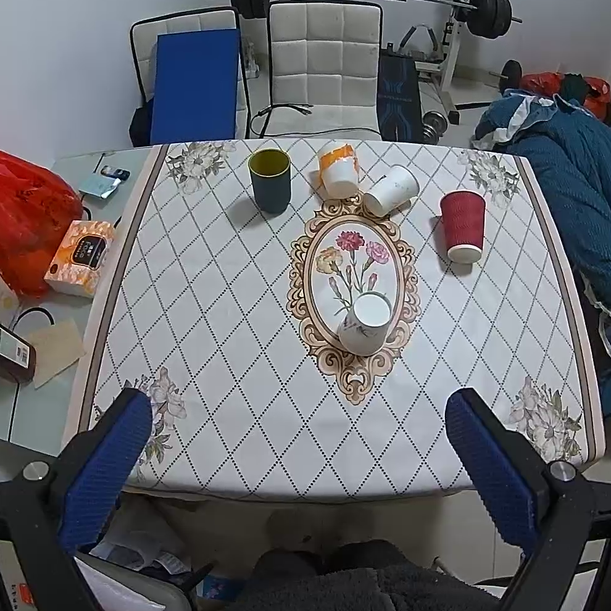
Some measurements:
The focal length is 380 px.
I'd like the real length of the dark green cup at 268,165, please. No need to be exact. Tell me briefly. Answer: Somewhere around 0.12 m.
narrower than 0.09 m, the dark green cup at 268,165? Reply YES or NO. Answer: YES
